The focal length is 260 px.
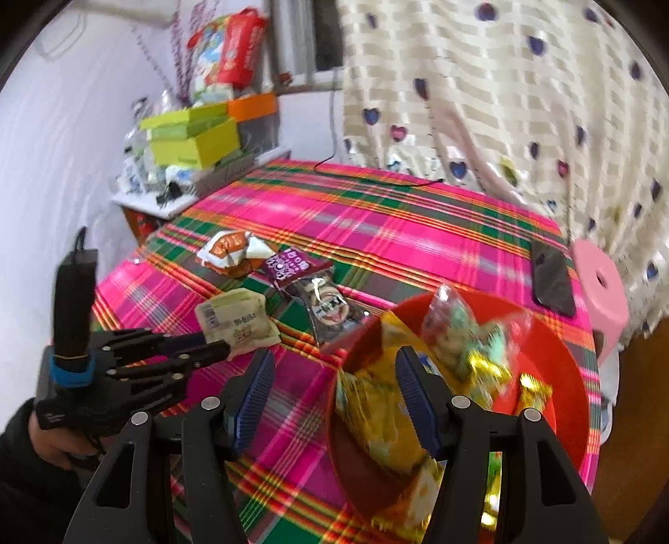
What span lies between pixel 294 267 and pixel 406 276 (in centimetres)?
13.5

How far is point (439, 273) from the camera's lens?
0.31 m

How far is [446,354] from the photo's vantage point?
185 mm

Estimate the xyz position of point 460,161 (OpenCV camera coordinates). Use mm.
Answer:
(303, -294, 512)

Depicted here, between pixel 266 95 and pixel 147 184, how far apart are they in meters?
0.48

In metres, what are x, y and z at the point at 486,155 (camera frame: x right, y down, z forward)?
(0.336, -0.283, 0.442)

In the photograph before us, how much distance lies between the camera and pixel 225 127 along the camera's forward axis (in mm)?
537

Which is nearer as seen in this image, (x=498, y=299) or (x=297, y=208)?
(x=498, y=299)

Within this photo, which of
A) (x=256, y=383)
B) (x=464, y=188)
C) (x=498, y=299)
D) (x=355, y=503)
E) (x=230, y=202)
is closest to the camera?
(x=256, y=383)

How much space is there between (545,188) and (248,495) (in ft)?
2.58

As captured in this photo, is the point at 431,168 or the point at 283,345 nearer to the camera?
the point at 283,345

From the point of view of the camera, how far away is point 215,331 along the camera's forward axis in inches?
8.31

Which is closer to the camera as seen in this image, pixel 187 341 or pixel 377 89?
pixel 187 341

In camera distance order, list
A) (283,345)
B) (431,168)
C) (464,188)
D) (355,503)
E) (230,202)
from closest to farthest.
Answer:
(355,503)
(283,345)
(230,202)
(464,188)
(431,168)

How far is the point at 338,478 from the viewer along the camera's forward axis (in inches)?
4.55

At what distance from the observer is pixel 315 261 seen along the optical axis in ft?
0.97

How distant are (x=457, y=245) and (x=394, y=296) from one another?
0.15 metres

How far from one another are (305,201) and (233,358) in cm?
32.8

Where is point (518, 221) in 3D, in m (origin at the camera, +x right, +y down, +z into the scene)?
(0.366, -0.125, 0.403)

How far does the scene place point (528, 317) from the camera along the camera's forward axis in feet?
0.57

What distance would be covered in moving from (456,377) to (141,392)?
0.725 ft

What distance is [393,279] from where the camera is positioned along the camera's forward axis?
0.996 feet

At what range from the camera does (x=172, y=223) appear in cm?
45.7
